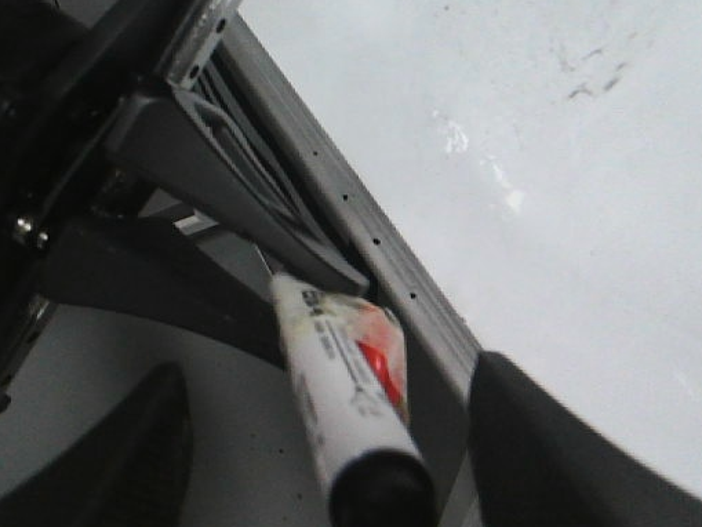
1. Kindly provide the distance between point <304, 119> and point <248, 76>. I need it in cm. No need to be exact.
About 5 cm apart.
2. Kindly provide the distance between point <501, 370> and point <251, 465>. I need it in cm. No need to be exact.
About 108 cm apart.
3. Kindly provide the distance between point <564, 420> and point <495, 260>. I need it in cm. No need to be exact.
About 18 cm apart.
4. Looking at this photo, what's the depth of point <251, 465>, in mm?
The camera is 1125 mm from point <251, 465>.
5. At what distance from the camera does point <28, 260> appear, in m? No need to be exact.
That's 0.18 m.
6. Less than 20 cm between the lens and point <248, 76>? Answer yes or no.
No.
